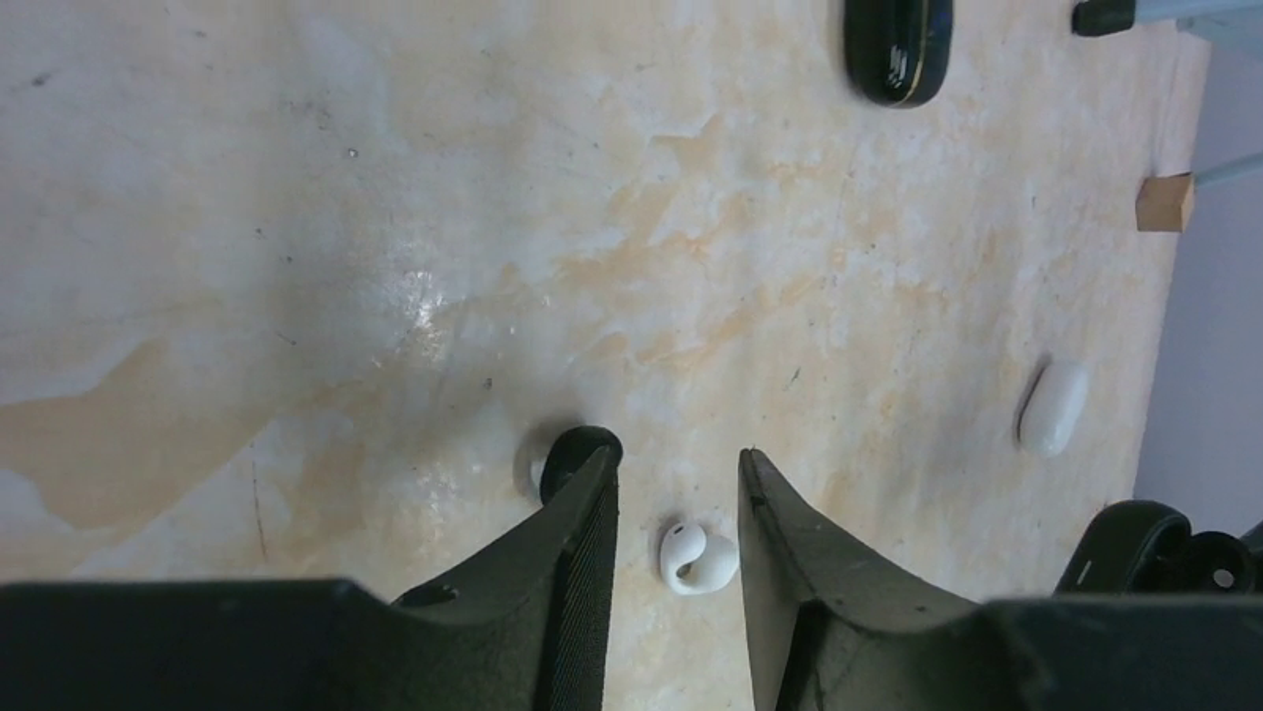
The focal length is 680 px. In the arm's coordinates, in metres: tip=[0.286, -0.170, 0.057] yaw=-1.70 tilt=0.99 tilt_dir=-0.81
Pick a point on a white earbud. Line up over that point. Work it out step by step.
White earbud: at (699, 558)
Spot straight below the gripper: (565, 432)
Gap right in the picture ≈ 0.046 m
Gap up in the picture ≈ -0.048 m
Picture right, in the arm's axes = (cos(yaw), sin(yaw)) = (cos(-1.70), sin(-1.70)) = (-0.129, -0.992)
Picture up, in the arm's axes = (-sin(yaw), cos(yaw)) = (0.992, -0.129)
Move = gap right × picture right + gap up × picture up = 0.046 × (-0.129, -0.992) + (-0.048) × (0.992, -0.129) = (-0.054, -0.039) m
New position = tip + move = (0.286, -0.170) + (-0.054, -0.039) = (0.232, -0.209) m
Length of the move = √((-0.054)² + (-0.039)²) = 0.067 m
Lined up to begin with (within 0.02 m)? 0.067 ≥ 0.02, so no
